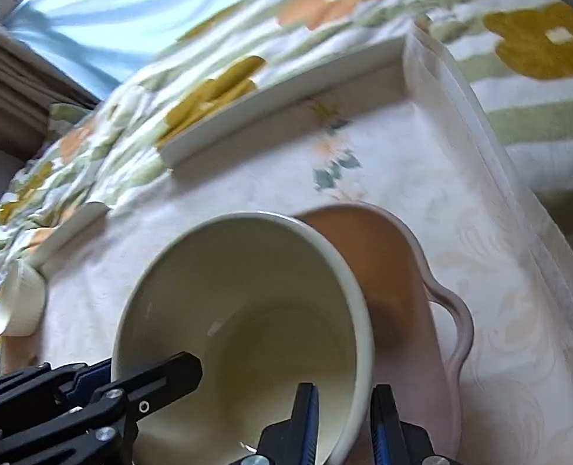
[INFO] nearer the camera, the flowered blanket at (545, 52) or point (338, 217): point (338, 217)
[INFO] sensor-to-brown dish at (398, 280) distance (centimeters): 14.5
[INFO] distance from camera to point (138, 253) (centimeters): 35.1
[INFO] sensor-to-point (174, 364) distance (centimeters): 11.4
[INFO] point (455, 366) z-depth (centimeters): 12.4
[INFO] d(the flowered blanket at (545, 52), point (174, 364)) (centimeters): 66.6
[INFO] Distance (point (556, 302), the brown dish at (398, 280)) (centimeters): 8.8
